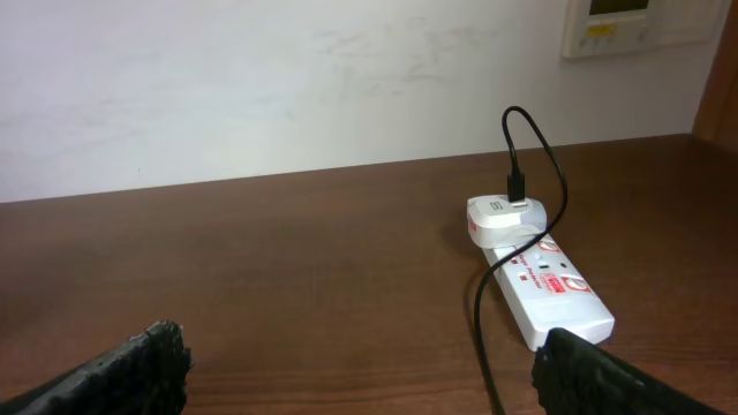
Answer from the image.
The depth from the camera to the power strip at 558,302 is 0.288 m.
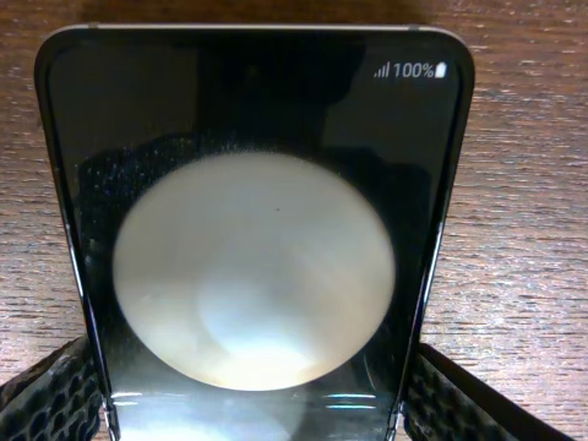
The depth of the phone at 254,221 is 0.075 m.
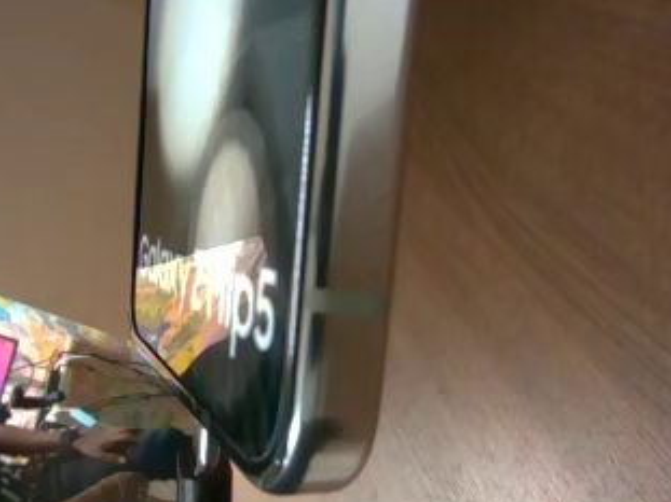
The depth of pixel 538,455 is 0.369 m.
